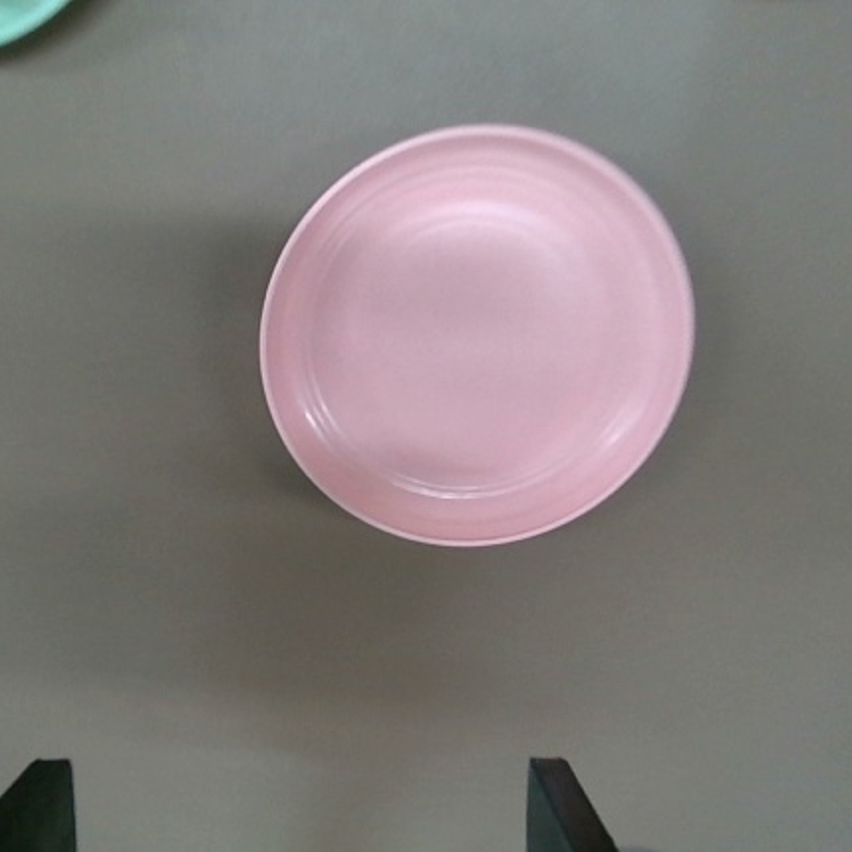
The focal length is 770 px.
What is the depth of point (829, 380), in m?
0.378
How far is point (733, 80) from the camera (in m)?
0.324
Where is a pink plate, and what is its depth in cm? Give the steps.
Location: (479, 312)
Endpoints: (263, 335), (692, 335)
Apparent size = 692 − 263 = 429 px
Real size ≈ 19.7 cm
Depth = focal length × real size ÷ apparent size = 770 × 19.7 ÷ 429 = 35.4 cm
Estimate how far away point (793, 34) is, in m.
0.316
